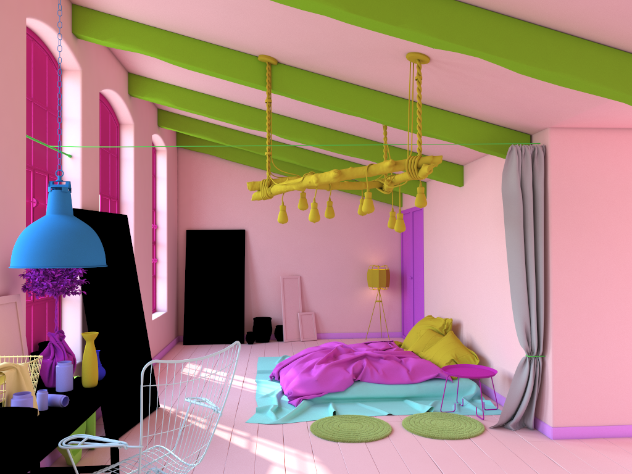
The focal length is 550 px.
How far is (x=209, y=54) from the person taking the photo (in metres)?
5.26

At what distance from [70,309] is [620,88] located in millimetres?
5034

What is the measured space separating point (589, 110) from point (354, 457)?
353cm

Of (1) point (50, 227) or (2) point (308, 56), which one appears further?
(2) point (308, 56)

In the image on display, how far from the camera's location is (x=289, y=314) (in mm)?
10764

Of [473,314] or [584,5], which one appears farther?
[473,314]

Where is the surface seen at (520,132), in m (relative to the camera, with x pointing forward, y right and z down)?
(5.49, 2.05, -1.11)

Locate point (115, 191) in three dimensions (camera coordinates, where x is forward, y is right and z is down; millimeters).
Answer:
(7344, -2687, -702)

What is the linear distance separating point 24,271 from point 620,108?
16.1ft

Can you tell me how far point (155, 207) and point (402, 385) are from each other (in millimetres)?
5571

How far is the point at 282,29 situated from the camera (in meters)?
4.50

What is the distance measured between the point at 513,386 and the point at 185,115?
6454 mm

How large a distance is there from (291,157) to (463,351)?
4271mm

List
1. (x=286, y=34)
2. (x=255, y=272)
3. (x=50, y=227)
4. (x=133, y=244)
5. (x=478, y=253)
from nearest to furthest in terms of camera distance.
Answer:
1. (x=50, y=227)
2. (x=286, y=34)
3. (x=478, y=253)
4. (x=133, y=244)
5. (x=255, y=272)

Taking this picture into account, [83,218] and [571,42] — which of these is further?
[83,218]

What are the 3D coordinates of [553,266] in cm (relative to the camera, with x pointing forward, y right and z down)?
(515, 224, 22)

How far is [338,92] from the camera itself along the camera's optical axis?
17.6 feet

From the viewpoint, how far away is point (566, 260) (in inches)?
203

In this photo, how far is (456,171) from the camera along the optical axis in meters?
7.48

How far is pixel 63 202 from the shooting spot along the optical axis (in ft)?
10.5

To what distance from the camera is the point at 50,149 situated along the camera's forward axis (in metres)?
5.19

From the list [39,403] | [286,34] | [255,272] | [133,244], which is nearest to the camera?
[39,403]

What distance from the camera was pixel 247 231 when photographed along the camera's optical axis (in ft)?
35.9
